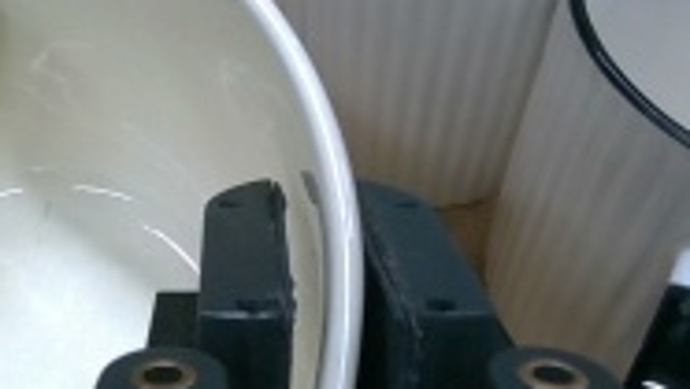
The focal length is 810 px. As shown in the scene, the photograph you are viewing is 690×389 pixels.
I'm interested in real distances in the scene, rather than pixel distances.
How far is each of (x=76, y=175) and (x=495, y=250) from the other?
4.18 inches

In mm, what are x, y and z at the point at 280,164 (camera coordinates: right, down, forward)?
(-8, -4, 101)

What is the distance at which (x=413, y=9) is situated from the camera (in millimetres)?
172

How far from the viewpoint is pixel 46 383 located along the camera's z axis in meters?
0.153

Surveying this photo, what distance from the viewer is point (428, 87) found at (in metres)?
0.189

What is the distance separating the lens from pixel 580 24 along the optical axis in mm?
142

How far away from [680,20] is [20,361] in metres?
0.156

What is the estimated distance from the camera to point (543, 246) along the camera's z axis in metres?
0.175

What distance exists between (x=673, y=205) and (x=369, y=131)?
0.088 m

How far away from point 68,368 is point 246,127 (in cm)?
7.6

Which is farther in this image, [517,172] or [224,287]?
[517,172]

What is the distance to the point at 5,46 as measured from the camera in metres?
0.121

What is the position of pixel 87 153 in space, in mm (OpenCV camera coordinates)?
(-47, -7, 143)

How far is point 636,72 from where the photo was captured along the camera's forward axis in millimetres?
187

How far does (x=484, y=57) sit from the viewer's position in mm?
182

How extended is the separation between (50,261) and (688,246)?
114 millimetres

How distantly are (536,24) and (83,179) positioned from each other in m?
0.100

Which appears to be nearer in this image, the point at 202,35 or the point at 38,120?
the point at 202,35

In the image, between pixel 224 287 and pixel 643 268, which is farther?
pixel 643 268

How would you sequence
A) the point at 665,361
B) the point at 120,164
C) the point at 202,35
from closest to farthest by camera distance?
the point at 202,35 → the point at 665,361 → the point at 120,164

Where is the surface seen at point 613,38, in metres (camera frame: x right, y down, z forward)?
(0.056, -0.033, 0.178)

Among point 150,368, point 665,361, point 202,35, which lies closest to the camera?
point 150,368

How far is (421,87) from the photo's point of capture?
7.47 inches
